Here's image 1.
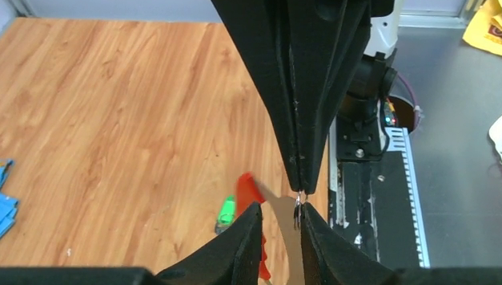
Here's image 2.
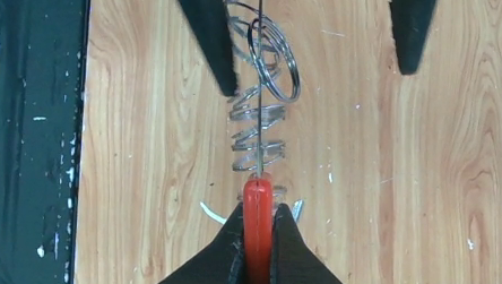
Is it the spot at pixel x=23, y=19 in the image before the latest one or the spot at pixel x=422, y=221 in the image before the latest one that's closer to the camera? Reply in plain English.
In the comparison between the spot at pixel x=23, y=19 in the image before the latest one and the spot at pixel x=422, y=221 in the image before the latest one, the closer to the camera is the spot at pixel x=422, y=221 in the image before the latest one.
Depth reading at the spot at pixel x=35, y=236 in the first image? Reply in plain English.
The spot at pixel x=35, y=236 in the first image is at a depth of 50.4 cm.
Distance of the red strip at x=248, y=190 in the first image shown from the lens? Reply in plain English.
The distance between the lens and the red strip at x=248, y=190 in the first image shown is 51.7 cm.
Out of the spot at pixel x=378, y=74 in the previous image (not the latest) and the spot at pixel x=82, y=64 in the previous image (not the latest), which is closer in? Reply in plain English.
Comparing the spot at pixel x=378, y=74 in the previous image (not the latest) with the spot at pixel x=82, y=64 in the previous image (not the latest), the nearer to the camera is the spot at pixel x=378, y=74 in the previous image (not the latest).
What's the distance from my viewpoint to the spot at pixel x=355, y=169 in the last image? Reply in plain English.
The camera sees the spot at pixel x=355, y=169 in the last image at a depth of 43.7 cm.
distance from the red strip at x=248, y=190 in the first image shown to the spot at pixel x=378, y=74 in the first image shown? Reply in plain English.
As the crow flies, the red strip at x=248, y=190 in the first image shown to the spot at pixel x=378, y=74 in the first image shown is 24.7 cm.
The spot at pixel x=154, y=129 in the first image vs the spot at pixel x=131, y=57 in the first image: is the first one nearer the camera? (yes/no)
Yes
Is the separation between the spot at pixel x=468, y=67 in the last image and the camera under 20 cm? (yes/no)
No
